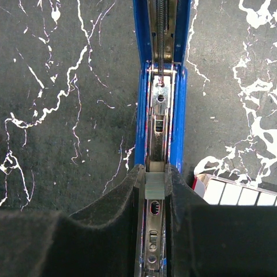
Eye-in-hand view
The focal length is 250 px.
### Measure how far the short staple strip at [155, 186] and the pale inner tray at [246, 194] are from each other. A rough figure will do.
About 7 centimetres

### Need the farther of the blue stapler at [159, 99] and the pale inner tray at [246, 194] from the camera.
The pale inner tray

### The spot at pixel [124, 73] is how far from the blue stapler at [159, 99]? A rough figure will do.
About 4 centimetres

